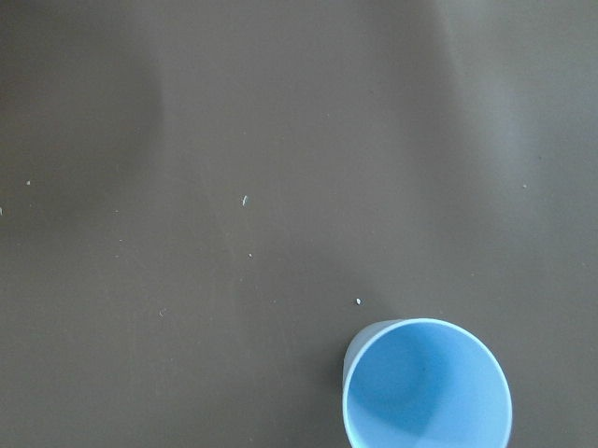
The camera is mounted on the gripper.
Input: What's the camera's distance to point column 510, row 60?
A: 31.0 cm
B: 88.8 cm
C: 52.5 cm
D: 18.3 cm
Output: A: 31.0 cm
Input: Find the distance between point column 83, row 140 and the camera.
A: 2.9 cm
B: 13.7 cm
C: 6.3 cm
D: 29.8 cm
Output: D: 29.8 cm
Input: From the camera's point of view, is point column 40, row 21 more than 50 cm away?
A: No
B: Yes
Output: A: No
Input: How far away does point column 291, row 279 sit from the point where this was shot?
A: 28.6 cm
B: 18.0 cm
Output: A: 28.6 cm
